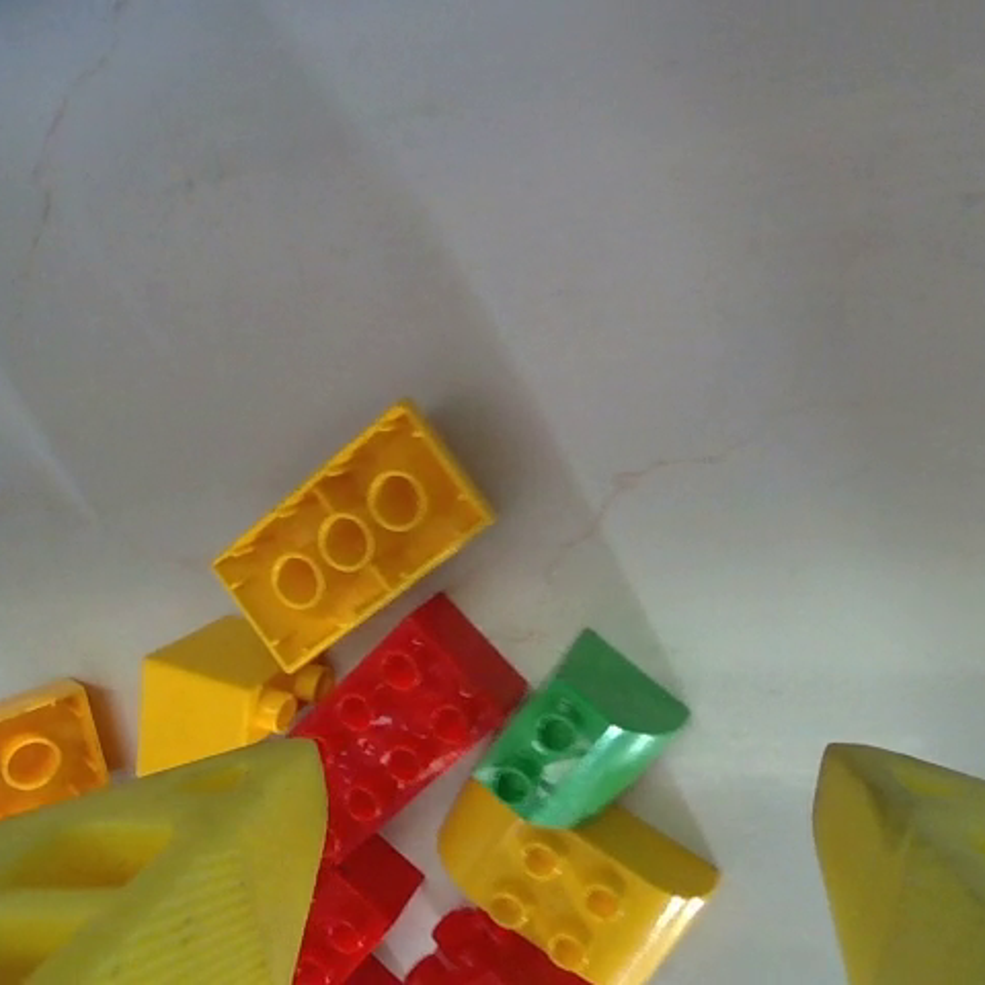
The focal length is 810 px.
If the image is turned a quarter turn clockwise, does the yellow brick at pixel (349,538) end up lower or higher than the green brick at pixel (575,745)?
Higher.

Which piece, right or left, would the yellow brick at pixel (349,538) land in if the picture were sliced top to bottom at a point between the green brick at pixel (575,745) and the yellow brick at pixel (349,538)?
Left.

